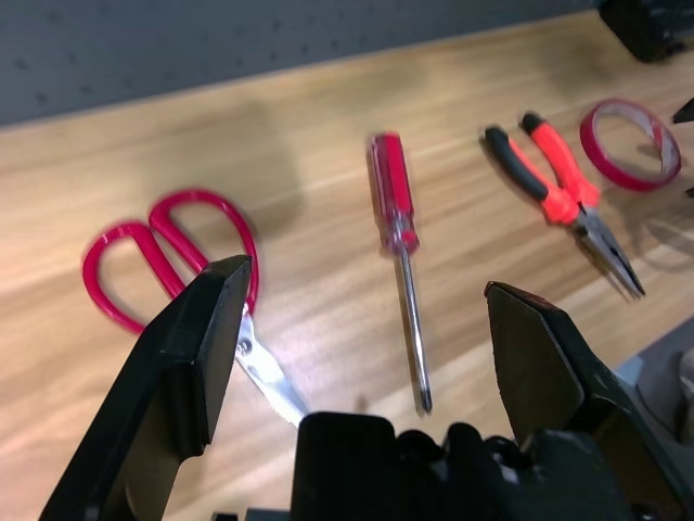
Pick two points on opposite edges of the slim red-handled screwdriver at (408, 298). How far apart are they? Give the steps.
Actual size ≈ 17.8 cm
Opposite edges: (384, 134), (425, 411)
Size in the image = √((425 - 384)² + (411 - 134)²) = 280 px
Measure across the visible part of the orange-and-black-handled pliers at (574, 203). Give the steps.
Actual size ≈ 3.8 cm
Opposite edges: (552, 223), (594, 186)
Size in the image = √((594 - 552)² + (223 - 186)²) = 56 px
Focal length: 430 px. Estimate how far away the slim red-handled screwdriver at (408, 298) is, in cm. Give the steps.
Depth = focal length × actual size / size in the image = 430 × 17.8 / 280 = 27.3 cm
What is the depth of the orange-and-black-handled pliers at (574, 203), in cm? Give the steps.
Depth = focal length × actual size / size in the image = 430 × 3.8 / 56 = 29.2 cm
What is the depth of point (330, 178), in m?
0.285
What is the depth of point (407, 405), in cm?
23.1
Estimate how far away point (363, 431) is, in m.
0.062
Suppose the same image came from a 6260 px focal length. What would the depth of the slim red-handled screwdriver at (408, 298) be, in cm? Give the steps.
Depth = focal length × actual size / size in the image = 6260 × 17.8 / 280 = 398.0 cm
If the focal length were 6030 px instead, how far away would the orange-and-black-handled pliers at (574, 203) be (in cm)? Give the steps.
Depth = focal length × actual size / size in the image = 6030 × 3.8 / 56 = 409.2 cm
